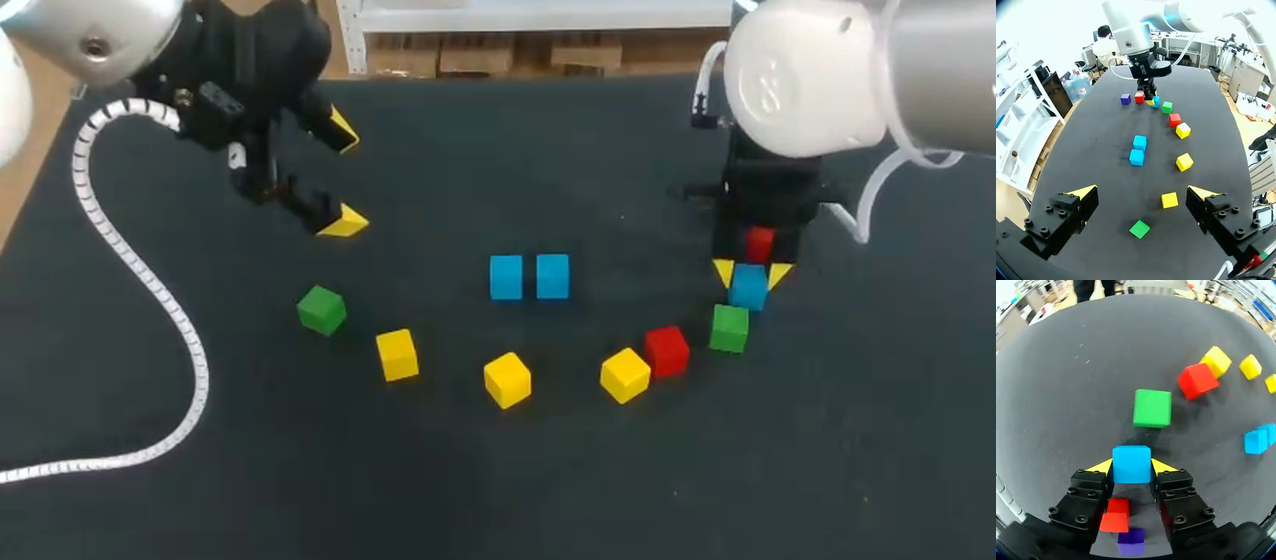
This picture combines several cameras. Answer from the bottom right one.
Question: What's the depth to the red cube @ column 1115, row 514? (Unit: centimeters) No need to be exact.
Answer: 9 centimeters.

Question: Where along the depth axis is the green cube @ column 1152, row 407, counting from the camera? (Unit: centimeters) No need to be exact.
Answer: 10 centimeters.

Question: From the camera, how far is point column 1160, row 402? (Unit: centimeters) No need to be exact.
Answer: 10 centimeters.

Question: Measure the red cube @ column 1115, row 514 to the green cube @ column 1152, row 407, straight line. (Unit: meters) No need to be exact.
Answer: 0.10 meters.

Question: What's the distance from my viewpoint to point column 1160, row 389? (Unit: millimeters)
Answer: 133 millimeters.

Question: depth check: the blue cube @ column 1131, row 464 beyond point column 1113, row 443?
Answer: No.

